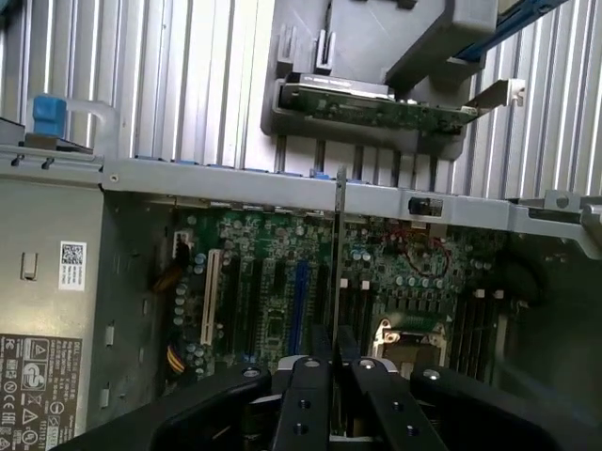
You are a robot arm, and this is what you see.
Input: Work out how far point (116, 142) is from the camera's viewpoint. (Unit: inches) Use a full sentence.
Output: The camera is separated from point (116, 142) by 8.7 in.
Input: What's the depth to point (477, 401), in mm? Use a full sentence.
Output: Seen from the camera, point (477, 401) lies at a depth of 89 mm.
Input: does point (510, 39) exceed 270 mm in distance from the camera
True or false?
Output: True.
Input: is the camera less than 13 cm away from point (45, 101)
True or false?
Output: False.
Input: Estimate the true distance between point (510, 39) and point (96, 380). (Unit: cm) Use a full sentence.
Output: The Euclidean distance from point (510, 39) to point (96, 380) measures 47.9 cm.
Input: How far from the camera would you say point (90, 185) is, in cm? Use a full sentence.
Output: Point (90, 185) is at a depth of 18.9 cm.
